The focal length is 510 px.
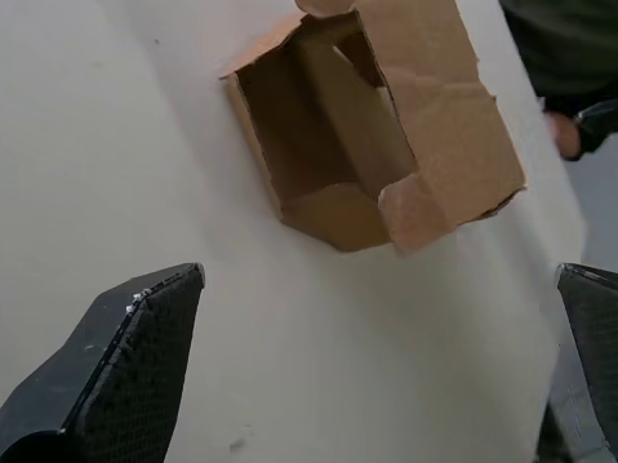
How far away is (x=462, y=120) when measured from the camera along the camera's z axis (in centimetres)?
21.2

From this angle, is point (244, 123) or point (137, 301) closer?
point (137, 301)

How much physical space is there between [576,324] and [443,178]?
105mm

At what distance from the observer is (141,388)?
0.232ft

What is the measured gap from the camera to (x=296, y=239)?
0.703 ft

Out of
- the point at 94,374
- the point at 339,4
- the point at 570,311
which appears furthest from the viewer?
the point at 339,4

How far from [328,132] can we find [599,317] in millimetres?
175

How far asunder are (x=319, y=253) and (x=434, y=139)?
6.8 centimetres

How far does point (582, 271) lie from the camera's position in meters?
0.093

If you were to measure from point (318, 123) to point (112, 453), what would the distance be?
198 millimetres

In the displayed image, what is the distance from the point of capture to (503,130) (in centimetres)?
23.8

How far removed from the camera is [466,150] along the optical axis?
0.683 ft

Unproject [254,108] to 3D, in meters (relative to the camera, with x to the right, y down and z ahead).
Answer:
(-0.023, -0.052, 0.218)

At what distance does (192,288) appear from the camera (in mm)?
94

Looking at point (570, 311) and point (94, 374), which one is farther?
point (570, 311)

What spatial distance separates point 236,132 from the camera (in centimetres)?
21.2

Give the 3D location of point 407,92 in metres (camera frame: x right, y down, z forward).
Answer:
(0.038, -0.054, 0.195)

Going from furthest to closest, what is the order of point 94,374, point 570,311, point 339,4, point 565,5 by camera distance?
point 565,5 → point 339,4 → point 570,311 → point 94,374

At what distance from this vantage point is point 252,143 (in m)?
0.212

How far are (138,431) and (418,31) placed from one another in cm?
19.7

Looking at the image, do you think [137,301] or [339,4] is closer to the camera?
[137,301]

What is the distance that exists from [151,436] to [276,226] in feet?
0.455

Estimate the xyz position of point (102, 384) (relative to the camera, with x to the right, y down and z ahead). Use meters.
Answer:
(-0.025, 0.018, 0.062)
